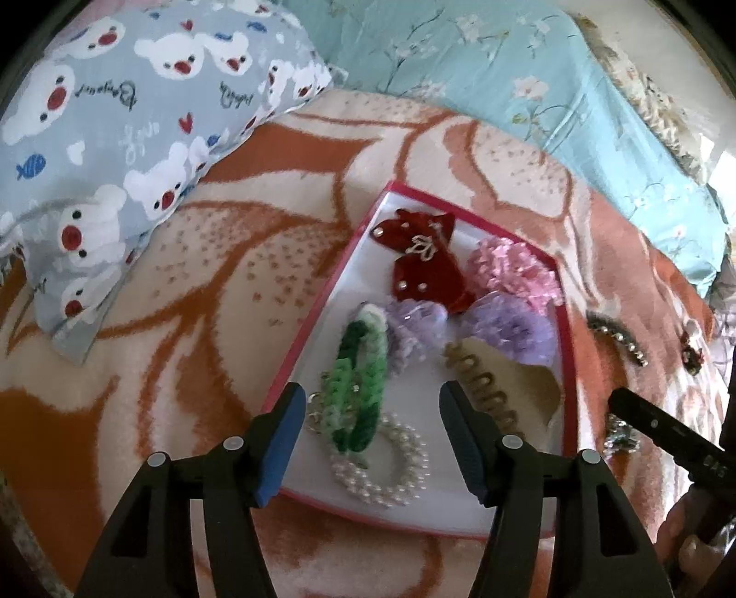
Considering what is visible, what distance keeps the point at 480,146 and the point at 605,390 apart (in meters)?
0.40

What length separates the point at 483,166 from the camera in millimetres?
370

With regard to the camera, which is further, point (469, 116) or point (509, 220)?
point (469, 116)

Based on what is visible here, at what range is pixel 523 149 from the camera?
371 mm

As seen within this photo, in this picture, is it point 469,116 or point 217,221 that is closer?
point 217,221

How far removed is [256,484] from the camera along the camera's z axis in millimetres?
63

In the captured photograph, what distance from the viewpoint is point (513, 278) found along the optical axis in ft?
0.74

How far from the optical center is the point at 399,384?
0.18 metres

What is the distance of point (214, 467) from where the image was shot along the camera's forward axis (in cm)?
6.3

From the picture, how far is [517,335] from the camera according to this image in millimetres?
200

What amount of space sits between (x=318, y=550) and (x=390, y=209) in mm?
290

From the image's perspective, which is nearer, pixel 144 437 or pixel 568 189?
pixel 144 437

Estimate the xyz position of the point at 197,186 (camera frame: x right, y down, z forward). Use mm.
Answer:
(-192, -142, 246)

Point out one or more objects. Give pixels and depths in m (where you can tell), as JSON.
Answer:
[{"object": "red-rimmed box", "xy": [322, 318], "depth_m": 0.197}, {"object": "pink scrunchie", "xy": [515, 272], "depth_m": 0.236}, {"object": "beige comb clip", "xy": [502, 391], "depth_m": 0.165}, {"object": "floral teal pillow", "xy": [529, 92]}, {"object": "green braided band", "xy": [361, 382]}, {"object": "rhinestone hair comb", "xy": [619, 338]}]

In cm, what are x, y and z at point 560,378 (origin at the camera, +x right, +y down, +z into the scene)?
(16.4, 5.5, 20.6)

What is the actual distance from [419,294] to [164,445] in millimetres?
210

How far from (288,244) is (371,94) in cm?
35.2

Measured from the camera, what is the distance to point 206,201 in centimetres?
23.8
